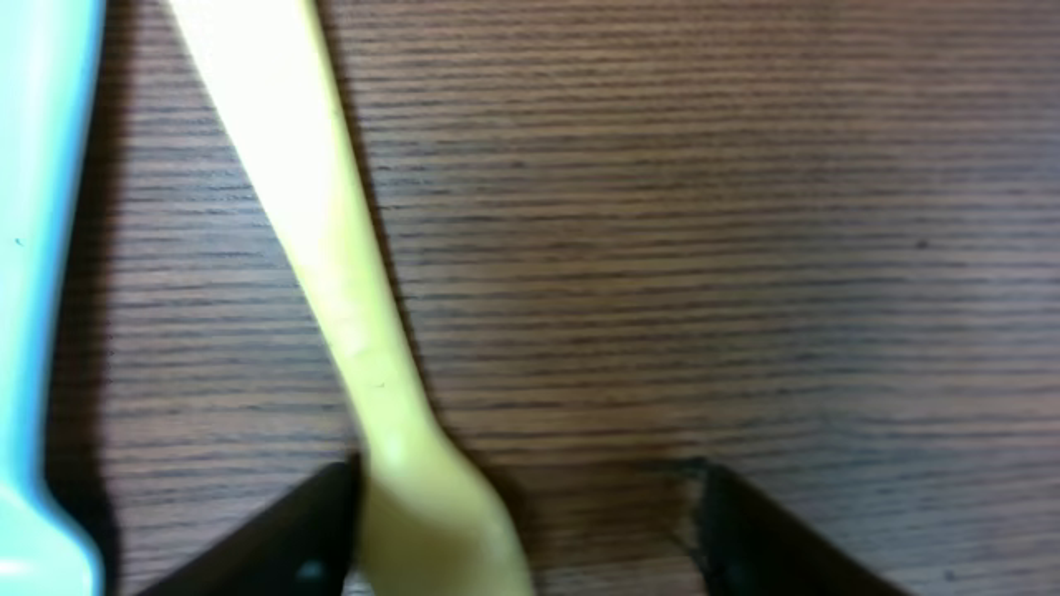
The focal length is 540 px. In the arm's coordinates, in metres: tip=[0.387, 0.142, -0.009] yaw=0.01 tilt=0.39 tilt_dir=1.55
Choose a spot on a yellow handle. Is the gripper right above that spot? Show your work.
Yellow handle: at (255, 38)
Where the gripper would land: (525, 477)
Offset right in the image ≈ -0.046 m
Offset up in the image ≈ 0.077 m
Image right, in the arm's axes = (cos(yaw), sin(yaw)) = (cos(0.01), sin(0.01)) = (1.000, 0.010)
Image up, in the arm's axes = (-sin(yaw), cos(yaw)) = (-0.010, 1.000)
Move = offset right · image right + offset up · image up = -0.046 · (1.000, 0.010) + 0.077 · (-0.010, 1.000) = (-0.047, 0.077) m
Goal = tip + move = (0.387, 0.142) + (-0.047, 0.077) = (0.340, 0.219) m
Distance to move = √((-0.047)² + 0.077²) = 0.090 m
Lined up (within 0.02 m)? 0.090 ≥ 0.02, so no
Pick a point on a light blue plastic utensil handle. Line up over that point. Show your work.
Light blue plastic utensil handle: at (50, 27)
Where the gripper would land: (525, 477)
Offset right in the image ≈ -0.076 m
Offset up in the image ≈ 0.076 m
Image right, in the arm's axes = (cos(yaw), sin(yaw)) = (cos(0.01), sin(0.01)) = (1.000, 0.010)
Image up, in the arm's axes = (-sin(yaw), cos(yaw)) = (-0.010, 1.000)
Move = offset right · image right + offset up · image up = -0.076 · (1.000, 0.010) + 0.076 · (-0.010, 1.000) = (-0.077, 0.075) m
Goal = tip + move = (0.387, 0.142) + (-0.077, 0.075) = (0.310, 0.217) m
Distance to move = √((-0.077)² + 0.075²) = 0.107 m
Lined up already (within 0.02 m)? 0.107 ≥ 0.02, so no
